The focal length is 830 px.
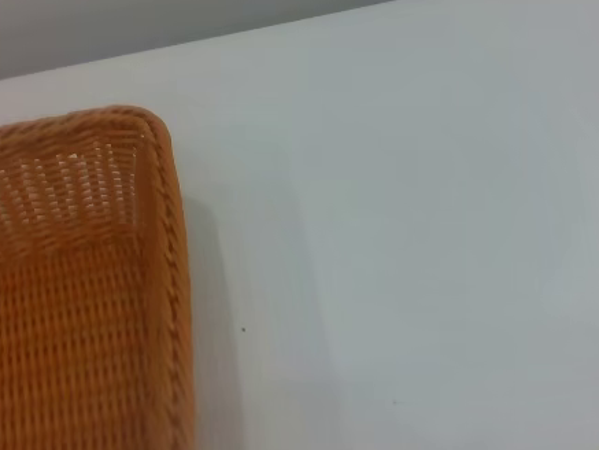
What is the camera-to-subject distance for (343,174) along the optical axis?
1.728 feet

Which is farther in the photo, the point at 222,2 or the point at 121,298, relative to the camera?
the point at 222,2

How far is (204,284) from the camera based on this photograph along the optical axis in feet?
1.587

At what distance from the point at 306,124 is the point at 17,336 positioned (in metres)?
0.224

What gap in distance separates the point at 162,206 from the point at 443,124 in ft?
0.650

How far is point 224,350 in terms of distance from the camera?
1.487ft

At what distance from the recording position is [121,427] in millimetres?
437

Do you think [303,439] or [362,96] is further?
[362,96]

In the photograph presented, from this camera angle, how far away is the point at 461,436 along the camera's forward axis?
1.333 feet

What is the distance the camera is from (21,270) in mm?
512

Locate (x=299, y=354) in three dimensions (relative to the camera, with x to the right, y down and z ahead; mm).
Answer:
(0, 70, 446)

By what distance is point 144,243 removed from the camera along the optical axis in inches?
20.19

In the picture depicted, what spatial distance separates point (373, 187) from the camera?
1.696ft

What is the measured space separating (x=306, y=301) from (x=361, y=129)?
140mm

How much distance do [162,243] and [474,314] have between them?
17.2cm

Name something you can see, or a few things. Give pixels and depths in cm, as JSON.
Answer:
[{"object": "brown basket", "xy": [44, 342], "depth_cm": 47.7}]

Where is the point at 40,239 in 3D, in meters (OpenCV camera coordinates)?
(-0.158, 0.009, 0.521)
